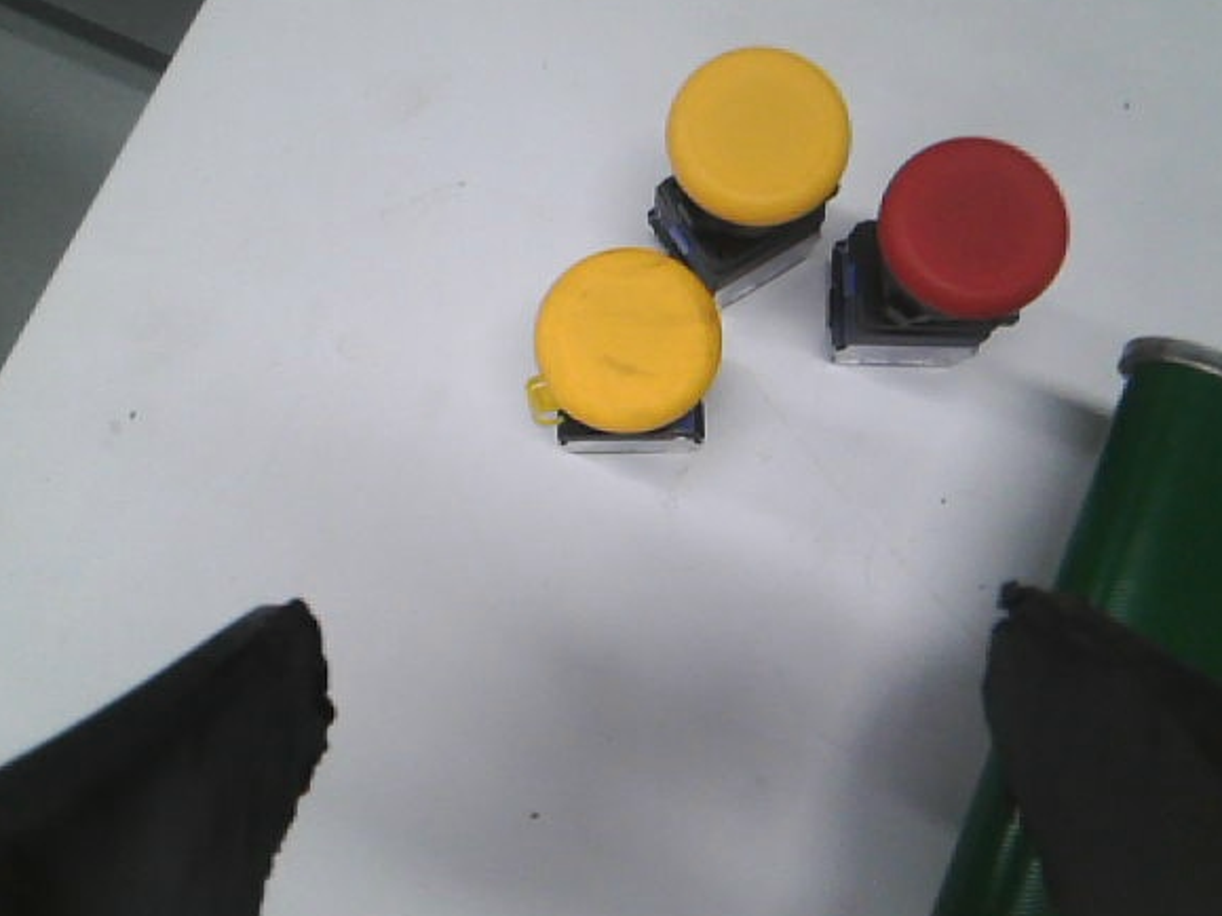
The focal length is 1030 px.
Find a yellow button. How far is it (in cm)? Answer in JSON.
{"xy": [760, 125], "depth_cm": 21.1}
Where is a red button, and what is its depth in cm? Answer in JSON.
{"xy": [971, 212], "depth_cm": 20.9}
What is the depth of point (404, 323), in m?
0.281
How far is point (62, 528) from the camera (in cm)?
27.1
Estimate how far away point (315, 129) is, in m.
0.290
